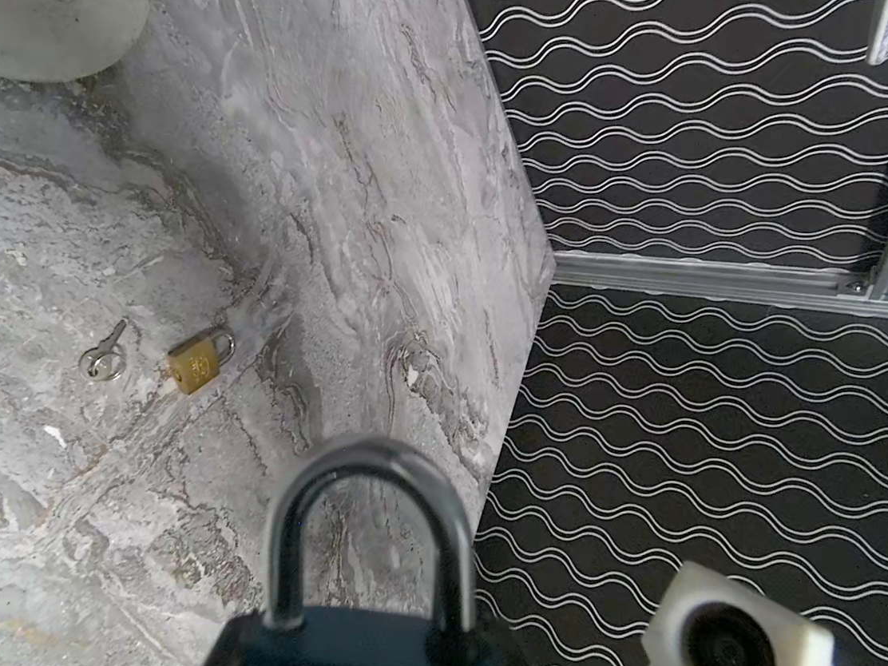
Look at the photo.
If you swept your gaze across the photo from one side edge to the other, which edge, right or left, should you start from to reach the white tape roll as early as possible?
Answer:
Left
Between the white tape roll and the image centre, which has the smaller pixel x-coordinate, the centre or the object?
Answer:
The object
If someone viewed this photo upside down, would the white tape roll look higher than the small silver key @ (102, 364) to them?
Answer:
No
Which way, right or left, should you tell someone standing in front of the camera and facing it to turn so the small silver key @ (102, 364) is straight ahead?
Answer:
Right
